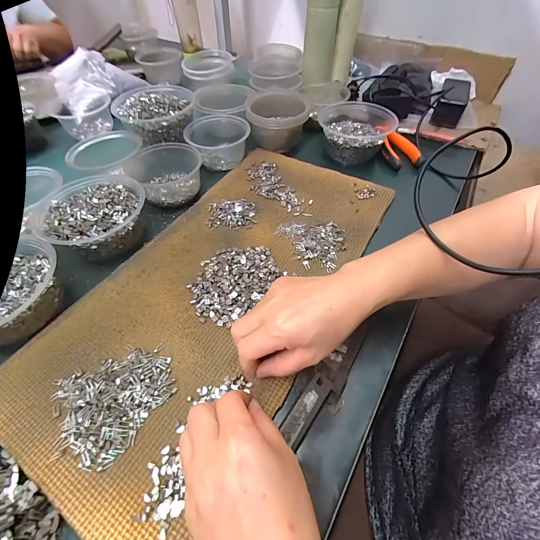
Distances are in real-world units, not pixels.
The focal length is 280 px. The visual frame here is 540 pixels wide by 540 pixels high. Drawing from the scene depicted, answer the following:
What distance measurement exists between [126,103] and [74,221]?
0.894 ft

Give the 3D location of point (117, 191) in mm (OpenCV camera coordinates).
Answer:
(-214, -110, 388)

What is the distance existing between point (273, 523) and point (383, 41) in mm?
895

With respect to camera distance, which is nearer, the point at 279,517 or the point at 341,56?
the point at 279,517

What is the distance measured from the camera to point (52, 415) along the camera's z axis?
0.843 feet

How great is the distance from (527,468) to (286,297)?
0.176m

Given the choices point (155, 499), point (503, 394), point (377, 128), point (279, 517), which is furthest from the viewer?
point (377, 128)

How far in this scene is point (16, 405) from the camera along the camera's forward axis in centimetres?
26.3

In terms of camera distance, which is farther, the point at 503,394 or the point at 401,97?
the point at 401,97

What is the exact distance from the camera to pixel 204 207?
43.5 centimetres

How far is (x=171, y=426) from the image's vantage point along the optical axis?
0.819 feet

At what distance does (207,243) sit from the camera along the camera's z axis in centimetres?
39.1

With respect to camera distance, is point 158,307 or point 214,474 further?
point 158,307

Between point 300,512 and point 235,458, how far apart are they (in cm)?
4.9

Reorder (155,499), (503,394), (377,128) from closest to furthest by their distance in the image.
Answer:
(503,394) → (155,499) → (377,128)

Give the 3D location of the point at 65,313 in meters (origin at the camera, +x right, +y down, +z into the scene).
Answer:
(-0.237, 0.051, 0.321)

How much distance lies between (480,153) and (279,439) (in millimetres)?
602

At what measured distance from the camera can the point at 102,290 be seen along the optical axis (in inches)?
13.53

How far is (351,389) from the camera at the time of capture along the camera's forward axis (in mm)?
273

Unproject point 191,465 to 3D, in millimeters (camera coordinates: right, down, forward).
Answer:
(-53, 133, 187)

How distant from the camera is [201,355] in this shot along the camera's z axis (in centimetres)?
29.0

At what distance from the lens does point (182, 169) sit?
0.545 meters

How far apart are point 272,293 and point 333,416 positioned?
130 millimetres
